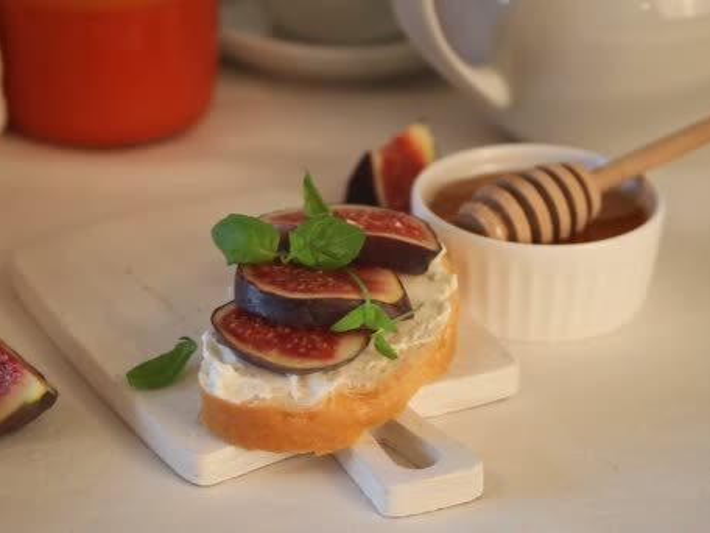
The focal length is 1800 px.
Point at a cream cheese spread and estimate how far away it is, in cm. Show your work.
Location: (351, 374)
Edge pixels: (210, 393), (450, 309)
Span in the image = sqrt((450 - 210)**2 + (393 - 309)**2) = 254 px
Physical span ~ 7.2 cm
Depth = focal length * physical span / span in the image = 1800 * 7.2 / 254 = 51.0 cm
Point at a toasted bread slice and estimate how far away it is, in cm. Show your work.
Location: (332, 391)
Edge pixels: (210, 429), (456, 326)
Span in the image = sqrt((456 - 210)**2 + (429 - 326)**2) = 267 px
Physical span ~ 7.5 cm
Depth = focal length * physical span / span in the image = 1800 * 7.5 / 267 = 50.6 cm
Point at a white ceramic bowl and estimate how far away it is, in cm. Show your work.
Location: (542, 268)
Edge pixels: (411, 194), (642, 303)
Span in the image = sqrt((642 - 411)**2 + (303 - 194)**2) = 255 px
Physical span ~ 8.2 cm
Depth = focal length * physical span / span in the image = 1800 * 8.2 / 255 = 57.9 cm
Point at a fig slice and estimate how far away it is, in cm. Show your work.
Location: (380, 236)
Edge pixels: (263, 215), (439, 251)
Span in the image = sqrt((439 - 263)**2 + (251 - 215)**2) = 180 px
Physical span ~ 5.4 cm
Depth = focal length * physical span / span in the image = 1800 * 5.4 / 180 = 54.0 cm
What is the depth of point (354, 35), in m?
0.766
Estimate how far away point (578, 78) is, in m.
0.651
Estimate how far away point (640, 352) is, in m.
0.579
